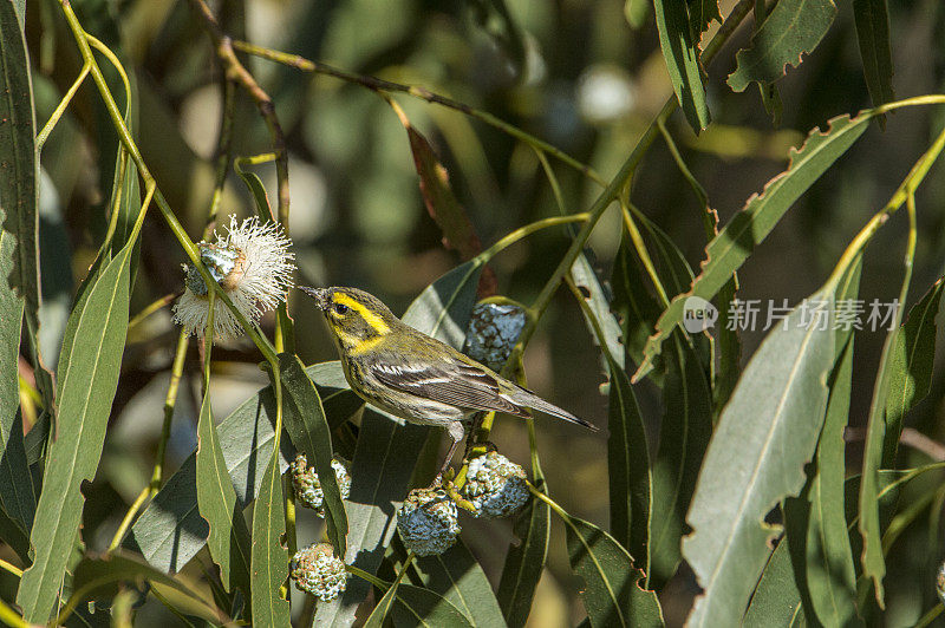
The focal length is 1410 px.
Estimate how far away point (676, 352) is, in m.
0.56
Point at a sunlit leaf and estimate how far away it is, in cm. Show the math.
Position in the image: (897, 399)
Edge pixels: (880, 607), (908, 274)
Size in the image = sqrt((908 - 880)^2 + (607 - 274)^2) = 334 px
True size: about 12.2 cm
Depth = focal length * true size / size in the image = 1410 * 12.2 / 334 = 51.5 cm
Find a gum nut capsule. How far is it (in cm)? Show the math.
Position in the image: (495, 485)
Edge pixels: (474, 458), (514, 511)
Size in the image = sqrt((514 - 474)^2 + (511 - 458)^2) = 66 px
True size: about 2.3 cm
Depth = focal length * true size / size in the image = 1410 * 2.3 / 66 = 49.1 cm
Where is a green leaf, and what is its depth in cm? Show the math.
Position in the image: (77, 430)
Edge pixels: (34, 621), (123, 249)
Size in the image = sqrt((123 - 34)^2 + (621 - 249)^2) = 382 px
True size: about 12.2 cm
Depth = focal length * true size / size in the image = 1410 * 12.2 / 382 = 45.0 cm
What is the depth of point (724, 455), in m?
0.42
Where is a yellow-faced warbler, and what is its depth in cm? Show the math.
Position in the image: (418, 370)
Edge pixels: (300, 287), (595, 429)
Size in the image = sqrt((595 - 300)^2 + (429 - 287)^2) = 327 px
True size: about 13.3 cm
Depth = focal length * true size / size in the image = 1410 * 13.3 / 327 = 57.3 cm
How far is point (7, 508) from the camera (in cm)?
46.1
